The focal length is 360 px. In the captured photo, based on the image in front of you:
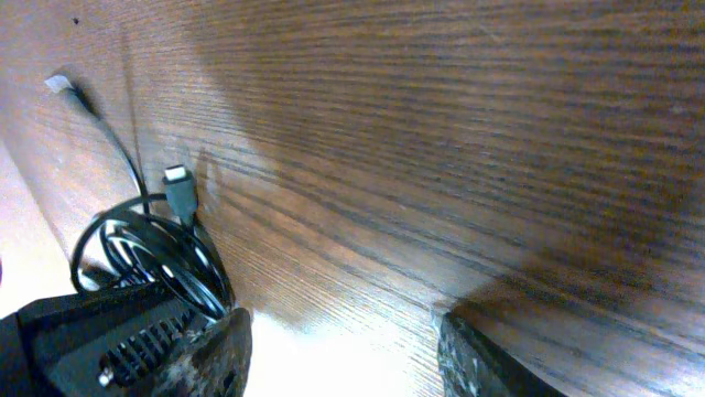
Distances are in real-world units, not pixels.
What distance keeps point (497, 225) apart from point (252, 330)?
0.161 meters

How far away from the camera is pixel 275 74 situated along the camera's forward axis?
102 mm

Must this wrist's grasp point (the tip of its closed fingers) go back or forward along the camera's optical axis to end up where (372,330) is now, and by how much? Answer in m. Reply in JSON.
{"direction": "forward", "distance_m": 0.026}

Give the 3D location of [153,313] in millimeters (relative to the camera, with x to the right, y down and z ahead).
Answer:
(-94, 56, 170)

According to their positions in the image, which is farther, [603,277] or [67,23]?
[67,23]

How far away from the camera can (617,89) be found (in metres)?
0.054

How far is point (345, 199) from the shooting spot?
10.4cm

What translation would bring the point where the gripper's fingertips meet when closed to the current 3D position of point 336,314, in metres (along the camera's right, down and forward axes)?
(-0.005, 0.009, 0.038)

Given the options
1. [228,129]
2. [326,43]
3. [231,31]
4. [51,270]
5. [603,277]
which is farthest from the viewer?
[51,270]

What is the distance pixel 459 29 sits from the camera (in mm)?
65

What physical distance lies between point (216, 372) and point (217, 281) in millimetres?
120

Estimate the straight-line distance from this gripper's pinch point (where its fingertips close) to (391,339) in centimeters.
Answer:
2.7

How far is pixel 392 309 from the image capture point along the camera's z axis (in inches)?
4.32

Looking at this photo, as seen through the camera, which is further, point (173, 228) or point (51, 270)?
point (51, 270)

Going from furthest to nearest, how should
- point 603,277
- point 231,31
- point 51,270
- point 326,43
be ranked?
point 51,270 > point 231,31 > point 326,43 > point 603,277

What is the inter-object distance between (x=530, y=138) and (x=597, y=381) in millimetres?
54

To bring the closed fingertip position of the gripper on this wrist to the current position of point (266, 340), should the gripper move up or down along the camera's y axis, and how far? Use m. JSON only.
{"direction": "down", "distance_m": 0.041}

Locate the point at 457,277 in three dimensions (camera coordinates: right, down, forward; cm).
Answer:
(2.7, 2.0, 8.8)

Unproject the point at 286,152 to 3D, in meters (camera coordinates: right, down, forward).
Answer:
(-0.020, -0.014, 0.113)

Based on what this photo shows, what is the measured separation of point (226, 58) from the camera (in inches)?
4.50

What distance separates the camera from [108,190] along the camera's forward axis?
28.2 cm

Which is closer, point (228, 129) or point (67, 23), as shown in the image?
point (228, 129)

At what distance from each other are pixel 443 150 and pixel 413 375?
0.078m

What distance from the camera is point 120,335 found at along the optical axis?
0.157 meters

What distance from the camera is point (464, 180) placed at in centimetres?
7.7

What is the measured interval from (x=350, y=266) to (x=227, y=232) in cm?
7.7
